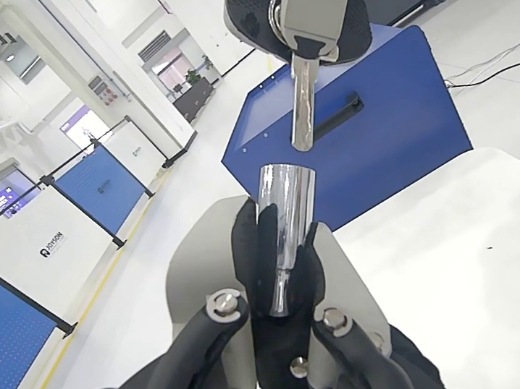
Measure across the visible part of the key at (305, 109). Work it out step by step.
Real span ≈ 3.3 cm
Endpoints: (305, 59), (305, 151)
Span in the image = 151 - 59 = 92 px
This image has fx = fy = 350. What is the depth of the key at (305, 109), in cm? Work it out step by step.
Depth = focal length · real span / span in the image = 350 · 3.3 / 92 = 12.6 cm
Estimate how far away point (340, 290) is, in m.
0.099
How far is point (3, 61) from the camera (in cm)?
513.2
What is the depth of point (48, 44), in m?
4.655
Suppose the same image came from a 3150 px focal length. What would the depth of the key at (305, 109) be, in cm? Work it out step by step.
Depth = focal length · real span / span in the image = 3150 · 3.3 / 92 = 113.0 cm
